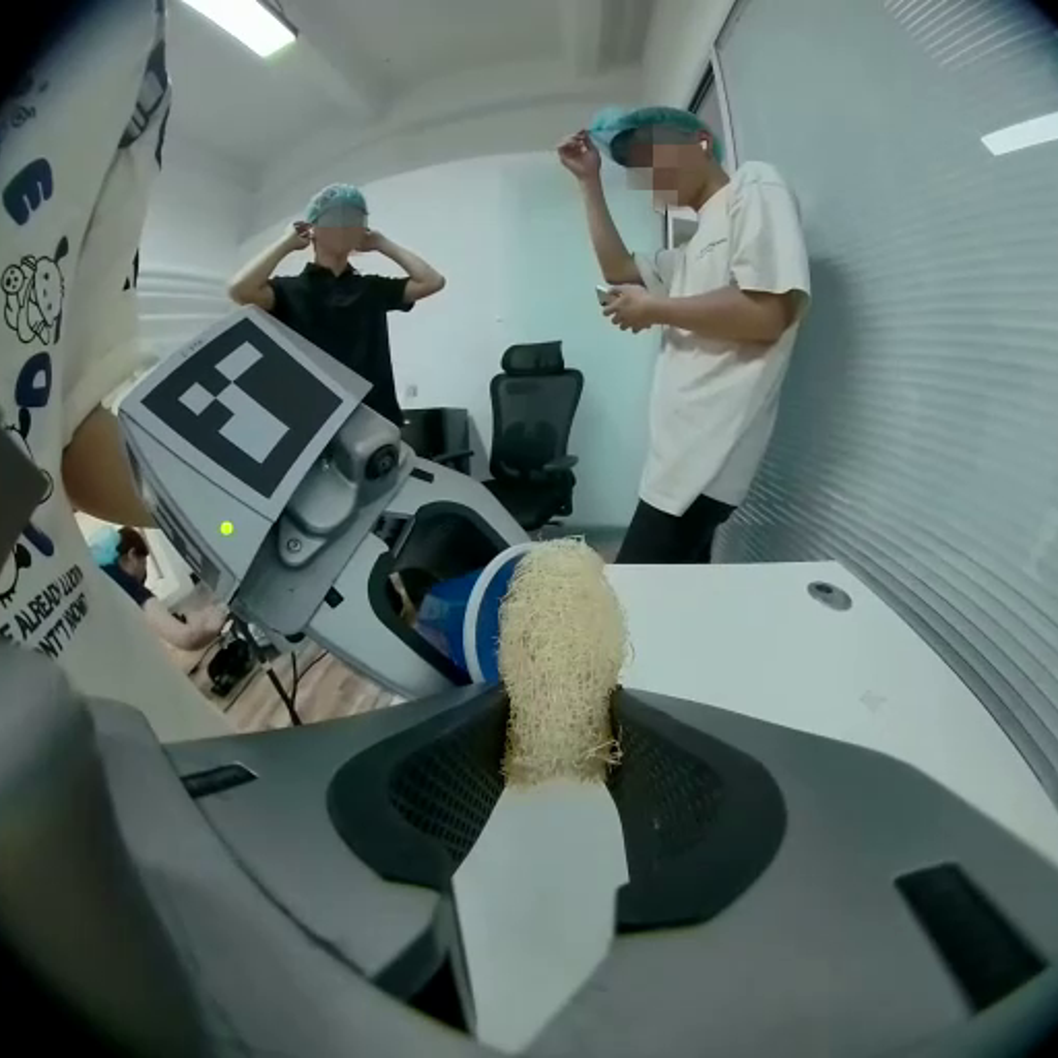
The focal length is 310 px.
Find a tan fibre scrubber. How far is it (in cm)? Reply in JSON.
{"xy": [561, 618], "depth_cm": 10.2}
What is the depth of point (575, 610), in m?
0.104
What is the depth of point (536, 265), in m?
1.389
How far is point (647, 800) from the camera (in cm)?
7.2
